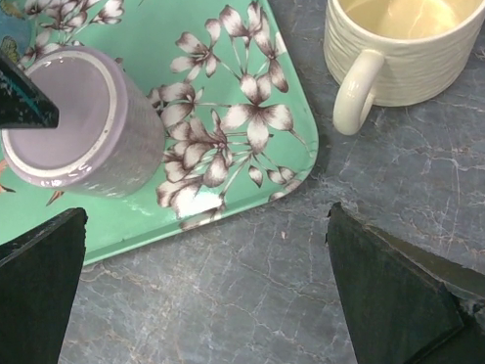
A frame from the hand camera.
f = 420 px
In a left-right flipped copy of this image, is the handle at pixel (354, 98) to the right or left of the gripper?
left
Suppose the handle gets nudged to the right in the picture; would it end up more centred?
no
